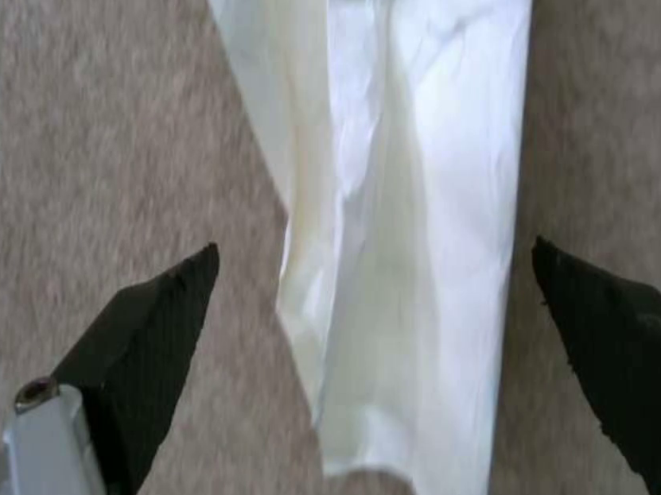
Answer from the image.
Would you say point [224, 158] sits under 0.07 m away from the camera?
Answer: Nope.
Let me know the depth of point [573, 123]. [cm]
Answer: Depth: 10.5 cm.
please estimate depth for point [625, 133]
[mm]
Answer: 99 mm, roughly.
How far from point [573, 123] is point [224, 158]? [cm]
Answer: I'd say 12.4 cm.
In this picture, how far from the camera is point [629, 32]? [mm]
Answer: That's 97 mm.
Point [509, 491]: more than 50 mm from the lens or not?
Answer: Yep.
